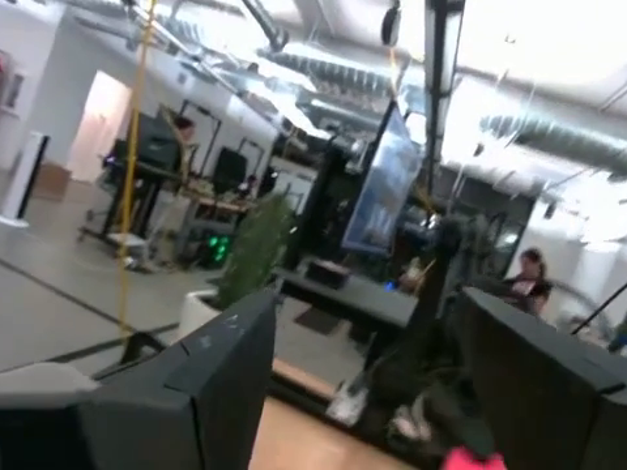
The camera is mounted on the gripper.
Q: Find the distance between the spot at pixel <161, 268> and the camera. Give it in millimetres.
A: Somewhere near 4363 millimetres.
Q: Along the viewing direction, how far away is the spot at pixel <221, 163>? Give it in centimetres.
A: Depth: 511 centimetres.
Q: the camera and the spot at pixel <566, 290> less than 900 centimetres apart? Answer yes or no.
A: Yes
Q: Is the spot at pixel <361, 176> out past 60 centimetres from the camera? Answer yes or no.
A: Yes
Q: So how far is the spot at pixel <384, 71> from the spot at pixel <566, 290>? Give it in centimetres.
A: It's about 302 centimetres.
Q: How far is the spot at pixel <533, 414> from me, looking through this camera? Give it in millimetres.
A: The spot at pixel <533, 414> sits about 73 millimetres away.
